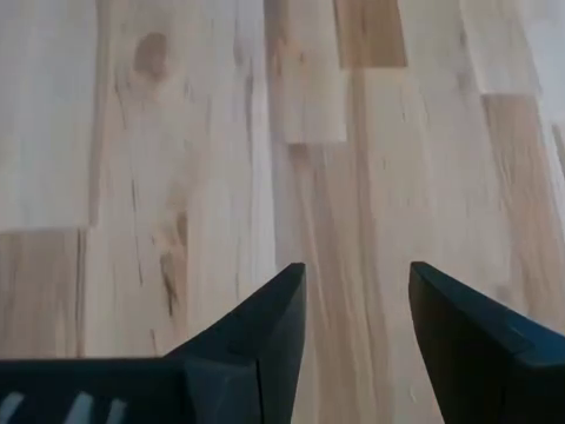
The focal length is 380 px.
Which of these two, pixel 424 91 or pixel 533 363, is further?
pixel 424 91

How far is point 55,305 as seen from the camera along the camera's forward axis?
0.617ft

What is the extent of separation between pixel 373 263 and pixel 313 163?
0.209 ft

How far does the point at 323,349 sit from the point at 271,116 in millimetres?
129

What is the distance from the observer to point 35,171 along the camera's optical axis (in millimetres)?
206

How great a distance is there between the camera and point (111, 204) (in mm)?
203

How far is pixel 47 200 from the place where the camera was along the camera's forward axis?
202mm

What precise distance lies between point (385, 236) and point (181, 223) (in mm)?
106

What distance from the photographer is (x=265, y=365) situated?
61mm

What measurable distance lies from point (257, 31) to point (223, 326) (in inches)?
8.29

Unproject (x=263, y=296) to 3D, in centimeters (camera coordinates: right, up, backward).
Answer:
(-0.4, -1.8, -8.3)

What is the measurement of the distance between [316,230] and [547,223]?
0.135 m

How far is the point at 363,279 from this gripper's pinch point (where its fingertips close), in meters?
0.090

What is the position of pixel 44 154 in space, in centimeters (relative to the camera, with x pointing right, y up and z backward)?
(-12.2, 2.9, -20.9)

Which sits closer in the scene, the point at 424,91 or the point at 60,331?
the point at 60,331

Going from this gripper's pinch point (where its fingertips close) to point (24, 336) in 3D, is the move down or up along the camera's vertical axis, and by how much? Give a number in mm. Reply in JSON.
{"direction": "down", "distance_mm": 37}

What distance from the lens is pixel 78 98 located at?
21.9cm

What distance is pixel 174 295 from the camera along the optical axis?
0.626 feet

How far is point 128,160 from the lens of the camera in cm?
20.9

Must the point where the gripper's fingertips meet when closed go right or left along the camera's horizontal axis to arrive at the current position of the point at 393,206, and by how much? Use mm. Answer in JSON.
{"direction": "right", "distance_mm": 40}

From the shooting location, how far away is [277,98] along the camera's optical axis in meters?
0.222

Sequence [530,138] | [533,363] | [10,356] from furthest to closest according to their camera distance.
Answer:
[530,138] > [10,356] > [533,363]

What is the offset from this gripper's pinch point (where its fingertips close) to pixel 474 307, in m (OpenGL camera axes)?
(0.016, 0.000, 0.036)

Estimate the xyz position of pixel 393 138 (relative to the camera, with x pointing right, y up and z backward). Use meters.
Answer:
(0.065, 0.043, -0.217)

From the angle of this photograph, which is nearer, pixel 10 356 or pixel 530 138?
pixel 10 356

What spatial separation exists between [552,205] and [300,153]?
0.493 feet

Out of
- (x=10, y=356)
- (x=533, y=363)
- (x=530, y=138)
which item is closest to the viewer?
(x=533, y=363)
